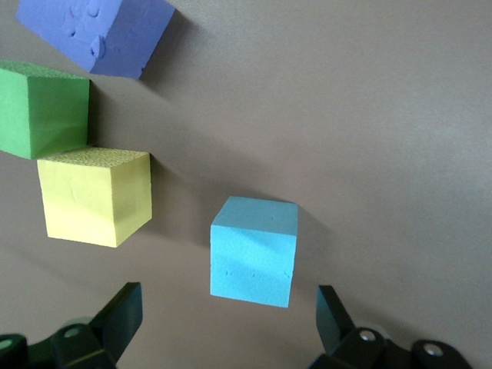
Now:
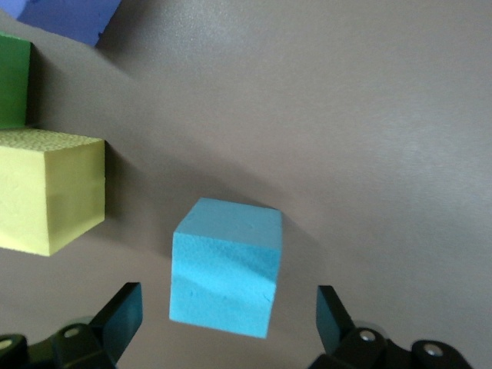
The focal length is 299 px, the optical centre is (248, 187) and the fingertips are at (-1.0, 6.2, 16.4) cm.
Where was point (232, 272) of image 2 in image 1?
[258, 255]
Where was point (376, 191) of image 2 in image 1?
[379, 183]
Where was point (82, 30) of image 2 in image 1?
[130, 69]
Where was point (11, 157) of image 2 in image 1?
[86, 172]
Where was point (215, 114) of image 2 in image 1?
[238, 126]
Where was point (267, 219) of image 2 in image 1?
[285, 211]
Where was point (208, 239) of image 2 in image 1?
[238, 229]
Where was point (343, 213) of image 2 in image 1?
[351, 203]
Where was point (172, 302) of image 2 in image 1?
[212, 280]
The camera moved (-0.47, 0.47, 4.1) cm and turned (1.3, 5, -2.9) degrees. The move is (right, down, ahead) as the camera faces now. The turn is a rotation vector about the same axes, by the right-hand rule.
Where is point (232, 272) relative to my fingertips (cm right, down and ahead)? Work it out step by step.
Match in image 1: (258, 255)
Lens distortion: small
Corrected for the turn = (258, 255) rotated by (-1.3, -5, 2.9) degrees = (228, 262)
Shift in y = 262 - 272 = -10 px
Pixels from centre = 262 - 187 = 75 px
Depth = (focal length * move down - pixels from centre * move ahead) / shift = (299 * 0.47 - 75 * 4.1) / (-10) = (140.53 - 307.5) / (-10) = -166.97 / (-10) = 16.7 cm
Right of the camera = (x - centre x) * depth / focal length = (232 - 248) * 16.7 / 299 = -0.9 cm
Down from the camera = (y - centre y) * depth / focal length = (272 - 187) * 16.7 / 299 = 4.7 cm
Offset = (right, down, depth) - fingertips = (-0.9, 4.7, 16.7) - (-1.0, 6.2, 16.4) = (0.1, -1.5, 0.3) cm
Between the fingers? maybe
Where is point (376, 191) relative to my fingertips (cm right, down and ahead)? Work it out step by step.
Match in image 1: (379, 183)
Lens distortion: small
Corrected for the turn = (379, 183) rotated by (-1.3, -5, 2.9) degrees = (349, 196)
Shift in x = 349 - 376 = -27 px
Pixels from centre = 349 - 248 = 101 px
Depth = (focal length * move right - pixels from centre * move ahead) / shift = (299 * (-0.47) - 101 * 4.1) / (-27) = (-140.53 - 414.1) / (-27) = -554.63 / (-27) = 20.5 cm
Right of the camera = (x - centre x) * depth / focal length = (376 - 248) * 20.5 / 299 = 8.8 cm
Down from the camera = (y - centre y) * depth / focal length = (191 - 187) * 20.5 / 299 = 0.3 cm
Offset = (right, down, depth) - fingertips = (8.8, 0.3, 20.5) - (-1.0, 6.2, 16.4) = (9.8, -5.9, 4.1) cm
Between the fingers? no
